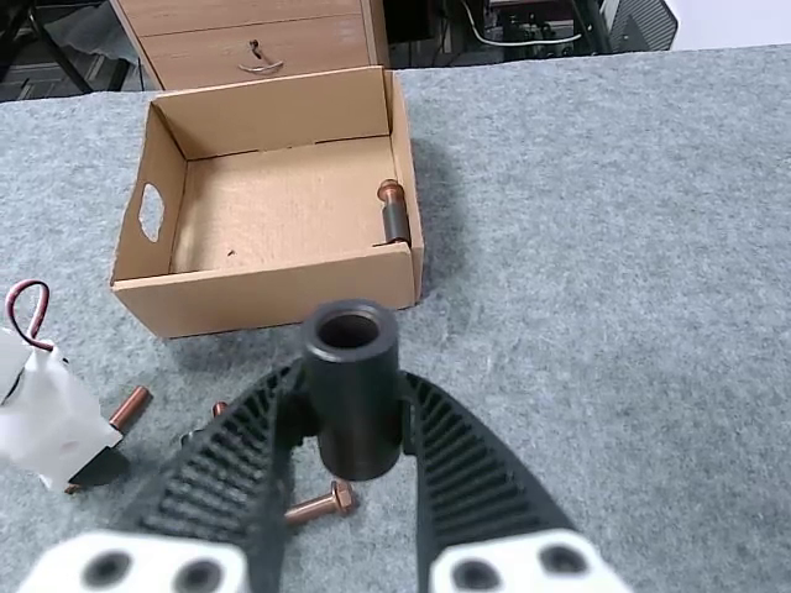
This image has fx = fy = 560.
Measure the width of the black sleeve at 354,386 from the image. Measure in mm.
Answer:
Around 20 mm across.
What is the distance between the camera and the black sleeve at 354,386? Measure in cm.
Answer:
About 11.5 cm from the camera.
